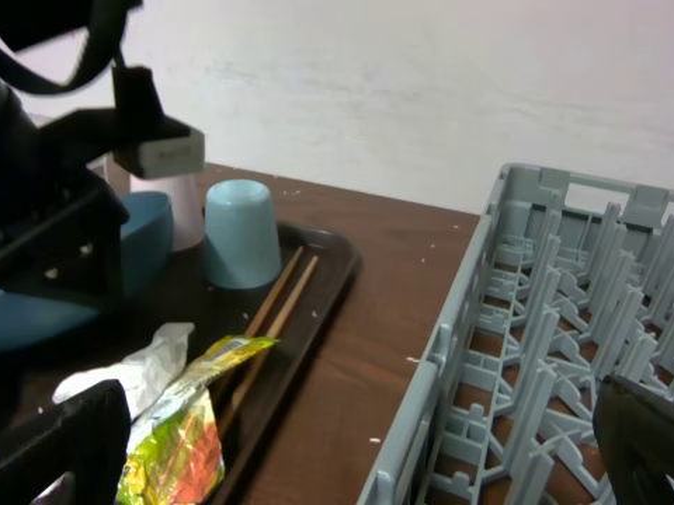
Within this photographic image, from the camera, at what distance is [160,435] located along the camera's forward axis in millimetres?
244

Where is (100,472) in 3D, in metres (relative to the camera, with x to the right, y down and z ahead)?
(-0.043, 0.040, 0.085)

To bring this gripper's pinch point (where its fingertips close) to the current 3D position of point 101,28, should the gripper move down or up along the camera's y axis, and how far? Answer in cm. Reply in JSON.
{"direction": "up", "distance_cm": 12.9}

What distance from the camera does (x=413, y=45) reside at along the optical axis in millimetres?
543

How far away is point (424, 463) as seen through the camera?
0.238 meters

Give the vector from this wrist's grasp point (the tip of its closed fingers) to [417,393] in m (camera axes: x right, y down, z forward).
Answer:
(0.030, 0.027, 0.103)

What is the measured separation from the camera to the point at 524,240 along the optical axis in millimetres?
492

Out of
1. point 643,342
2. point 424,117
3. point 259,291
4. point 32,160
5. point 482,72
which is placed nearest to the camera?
point 32,160

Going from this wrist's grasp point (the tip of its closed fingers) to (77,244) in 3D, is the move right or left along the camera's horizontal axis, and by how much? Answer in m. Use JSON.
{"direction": "left", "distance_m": 0.133}

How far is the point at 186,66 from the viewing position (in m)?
0.668

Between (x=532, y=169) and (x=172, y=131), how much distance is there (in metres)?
0.368

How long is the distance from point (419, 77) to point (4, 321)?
481 mm

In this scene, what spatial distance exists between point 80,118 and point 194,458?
0.625 feet

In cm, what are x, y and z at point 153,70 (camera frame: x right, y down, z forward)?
(-27.1, -27.1, 69.0)

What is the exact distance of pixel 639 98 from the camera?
480mm

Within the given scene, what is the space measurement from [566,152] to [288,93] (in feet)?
1.212

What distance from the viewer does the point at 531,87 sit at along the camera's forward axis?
1.691 feet

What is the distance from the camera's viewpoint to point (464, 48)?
52.4 centimetres

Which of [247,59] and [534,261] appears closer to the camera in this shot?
[534,261]

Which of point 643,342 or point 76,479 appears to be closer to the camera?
point 76,479

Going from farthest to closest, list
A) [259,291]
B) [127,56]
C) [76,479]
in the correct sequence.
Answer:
[127,56] > [259,291] > [76,479]

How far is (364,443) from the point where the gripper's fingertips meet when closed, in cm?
21.4

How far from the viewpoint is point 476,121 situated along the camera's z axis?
1.818 feet

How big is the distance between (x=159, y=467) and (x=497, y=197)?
1.075ft

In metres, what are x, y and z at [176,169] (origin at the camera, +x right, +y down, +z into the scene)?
(-0.093, -0.049, 0.271)

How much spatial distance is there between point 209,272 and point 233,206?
7.4 cm

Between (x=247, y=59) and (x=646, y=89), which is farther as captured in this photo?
(x=247, y=59)
